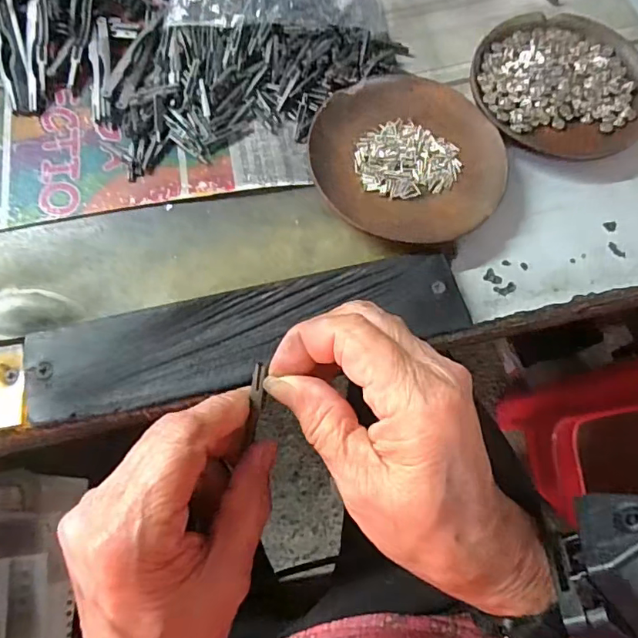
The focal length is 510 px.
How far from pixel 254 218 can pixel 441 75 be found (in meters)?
0.16

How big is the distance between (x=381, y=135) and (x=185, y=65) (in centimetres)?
13.3

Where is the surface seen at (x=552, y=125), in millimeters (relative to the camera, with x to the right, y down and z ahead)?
(147, -122, 321)

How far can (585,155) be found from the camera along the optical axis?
1.047ft

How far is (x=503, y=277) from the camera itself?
0.962 feet

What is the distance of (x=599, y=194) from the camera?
0.31 metres

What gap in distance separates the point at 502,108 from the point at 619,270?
12.1 cm

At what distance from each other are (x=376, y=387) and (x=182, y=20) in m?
0.28

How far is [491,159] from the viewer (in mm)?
305

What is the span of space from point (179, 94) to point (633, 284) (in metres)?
0.30

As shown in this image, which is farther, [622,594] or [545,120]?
[545,120]

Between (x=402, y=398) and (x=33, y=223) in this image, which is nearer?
(x=402, y=398)

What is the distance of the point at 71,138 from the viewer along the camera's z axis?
32.0 centimetres

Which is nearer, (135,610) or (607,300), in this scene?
(135,610)

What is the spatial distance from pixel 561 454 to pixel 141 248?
64.8 centimetres

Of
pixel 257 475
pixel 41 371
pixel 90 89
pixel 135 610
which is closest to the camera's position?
pixel 135 610

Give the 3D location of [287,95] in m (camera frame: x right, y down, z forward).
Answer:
(-0.020, -0.140, 0.322)

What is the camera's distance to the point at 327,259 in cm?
29.3

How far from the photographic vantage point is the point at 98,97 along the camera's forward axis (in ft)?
1.07

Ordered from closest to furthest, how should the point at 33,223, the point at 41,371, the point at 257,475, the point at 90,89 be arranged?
the point at 257,475
the point at 41,371
the point at 33,223
the point at 90,89

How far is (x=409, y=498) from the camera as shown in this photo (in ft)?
0.58

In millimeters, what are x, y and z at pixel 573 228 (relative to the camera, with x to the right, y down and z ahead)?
(152, -54, 306)

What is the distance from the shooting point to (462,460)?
0.580 feet
